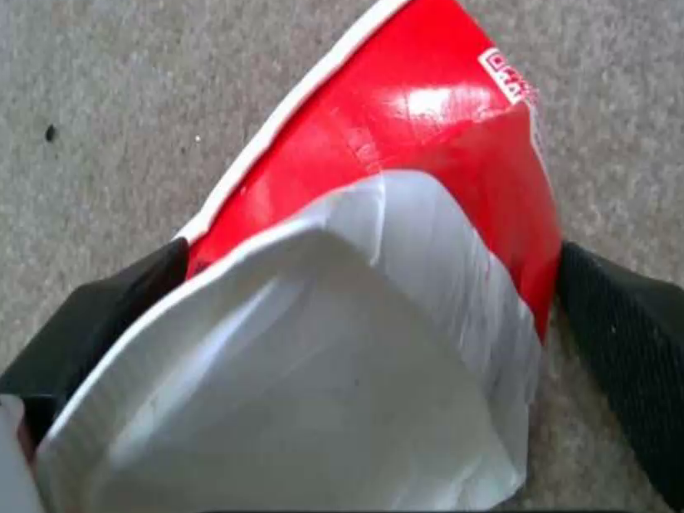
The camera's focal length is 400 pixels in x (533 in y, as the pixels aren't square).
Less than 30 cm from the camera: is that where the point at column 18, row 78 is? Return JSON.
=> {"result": true}
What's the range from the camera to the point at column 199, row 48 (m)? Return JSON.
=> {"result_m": 0.156}
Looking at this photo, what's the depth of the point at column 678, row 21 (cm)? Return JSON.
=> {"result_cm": 12.8}
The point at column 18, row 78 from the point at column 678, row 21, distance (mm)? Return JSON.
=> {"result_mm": 246}
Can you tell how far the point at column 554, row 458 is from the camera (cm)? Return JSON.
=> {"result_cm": 11.8}
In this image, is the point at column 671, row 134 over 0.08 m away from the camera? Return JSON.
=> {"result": true}
